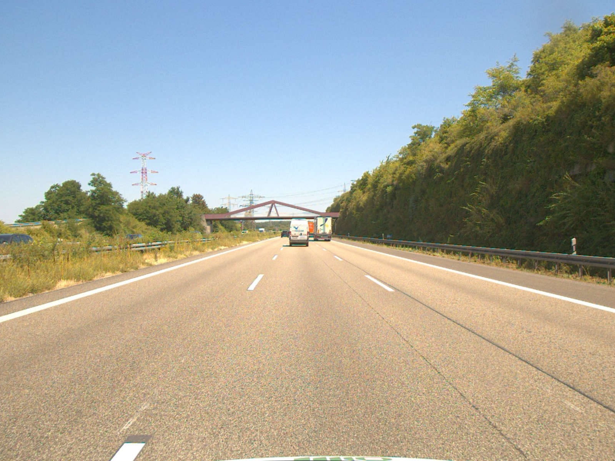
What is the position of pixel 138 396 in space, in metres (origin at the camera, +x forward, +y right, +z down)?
(5.75, -1.56, 1.46)

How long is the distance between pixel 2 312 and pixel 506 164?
3508cm

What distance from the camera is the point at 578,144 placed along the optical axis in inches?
1150

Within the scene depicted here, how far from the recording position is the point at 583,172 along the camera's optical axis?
95.9 ft

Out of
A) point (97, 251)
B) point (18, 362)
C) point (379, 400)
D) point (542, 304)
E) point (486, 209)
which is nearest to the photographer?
point (379, 400)

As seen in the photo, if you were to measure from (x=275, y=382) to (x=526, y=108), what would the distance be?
114 feet

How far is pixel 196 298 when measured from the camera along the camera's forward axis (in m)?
14.0

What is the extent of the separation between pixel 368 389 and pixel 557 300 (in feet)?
31.0

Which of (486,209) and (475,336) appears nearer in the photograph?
(475,336)

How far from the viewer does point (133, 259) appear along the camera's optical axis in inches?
1048

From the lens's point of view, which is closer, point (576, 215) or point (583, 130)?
point (576, 215)

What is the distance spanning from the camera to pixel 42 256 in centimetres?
1846

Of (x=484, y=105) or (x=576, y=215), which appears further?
(x=484, y=105)

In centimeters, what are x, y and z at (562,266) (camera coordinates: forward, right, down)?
(2410, 992, 132)

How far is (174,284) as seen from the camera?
17799 mm

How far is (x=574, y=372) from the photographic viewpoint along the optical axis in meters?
6.87

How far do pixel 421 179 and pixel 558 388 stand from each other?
60081 millimetres

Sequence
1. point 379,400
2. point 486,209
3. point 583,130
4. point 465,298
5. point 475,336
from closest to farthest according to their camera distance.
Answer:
point 379,400 → point 475,336 → point 465,298 → point 583,130 → point 486,209

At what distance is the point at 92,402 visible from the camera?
5.53 metres

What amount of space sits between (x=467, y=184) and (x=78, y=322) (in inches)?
1641

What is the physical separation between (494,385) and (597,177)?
22728 millimetres

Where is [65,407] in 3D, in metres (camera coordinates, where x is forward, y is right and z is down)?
(5.38, -2.09, 1.46)

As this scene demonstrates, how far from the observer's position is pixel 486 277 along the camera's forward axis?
2076cm
